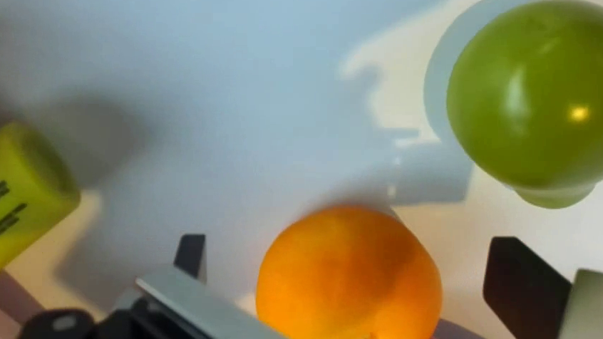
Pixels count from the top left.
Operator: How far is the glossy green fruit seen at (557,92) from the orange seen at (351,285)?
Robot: 0.094 metres
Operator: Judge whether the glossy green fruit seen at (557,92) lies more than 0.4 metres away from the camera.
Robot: No
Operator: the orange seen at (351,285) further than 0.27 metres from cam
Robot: No
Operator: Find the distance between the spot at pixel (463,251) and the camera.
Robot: 0.271 metres
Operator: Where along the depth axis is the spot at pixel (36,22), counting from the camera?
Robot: 0.173 metres
